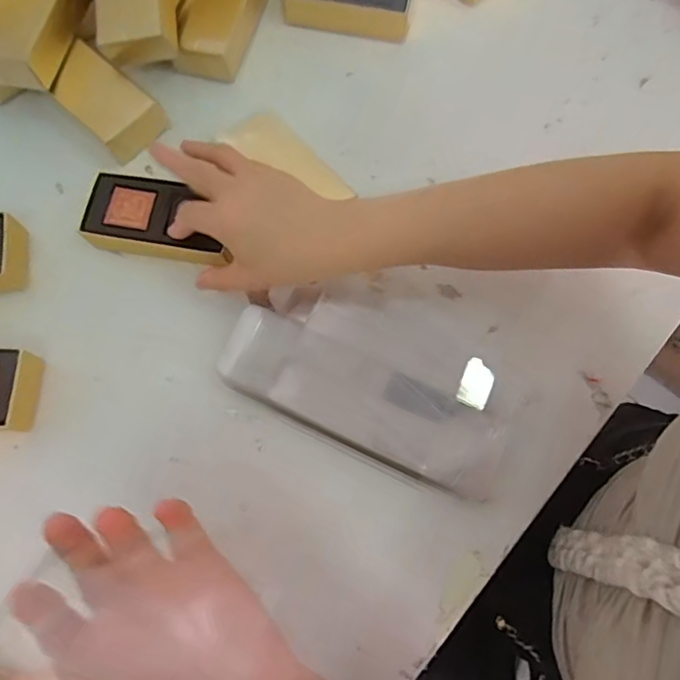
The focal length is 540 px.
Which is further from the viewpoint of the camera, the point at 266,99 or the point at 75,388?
the point at 266,99

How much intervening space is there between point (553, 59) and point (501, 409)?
1.084 feet

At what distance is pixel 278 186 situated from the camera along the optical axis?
1.206ft

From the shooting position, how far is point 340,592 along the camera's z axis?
1.183 ft

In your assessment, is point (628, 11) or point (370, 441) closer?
point (370, 441)

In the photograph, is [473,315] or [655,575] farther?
[473,315]

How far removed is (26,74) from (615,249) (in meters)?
0.462

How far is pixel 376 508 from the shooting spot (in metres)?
0.379

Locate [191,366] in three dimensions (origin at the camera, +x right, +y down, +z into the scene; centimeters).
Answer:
(-11.2, 2.0, 41.0)

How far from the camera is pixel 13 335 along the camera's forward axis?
1.361 feet

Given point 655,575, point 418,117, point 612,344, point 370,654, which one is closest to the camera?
point 655,575

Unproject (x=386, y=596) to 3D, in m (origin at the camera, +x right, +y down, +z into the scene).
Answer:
(0.031, 0.171, 0.361)

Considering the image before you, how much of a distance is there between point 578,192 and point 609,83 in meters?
0.229

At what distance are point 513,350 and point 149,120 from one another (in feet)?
1.158

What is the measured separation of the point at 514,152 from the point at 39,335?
41.8 centimetres

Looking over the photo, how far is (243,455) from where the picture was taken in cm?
39.2

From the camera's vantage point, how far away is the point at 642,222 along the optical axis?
31.5 cm

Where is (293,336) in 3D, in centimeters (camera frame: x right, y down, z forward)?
(-3.2, -0.3, 38.5)

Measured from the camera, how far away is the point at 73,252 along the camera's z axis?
434 mm

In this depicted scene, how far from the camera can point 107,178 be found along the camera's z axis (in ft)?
1.394

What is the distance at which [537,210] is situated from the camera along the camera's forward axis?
326 mm

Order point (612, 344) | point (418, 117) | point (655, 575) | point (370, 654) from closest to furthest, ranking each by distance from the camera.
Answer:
1. point (655, 575)
2. point (370, 654)
3. point (612, 344)
4. point (418, 117)

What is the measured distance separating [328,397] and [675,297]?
0.916ft
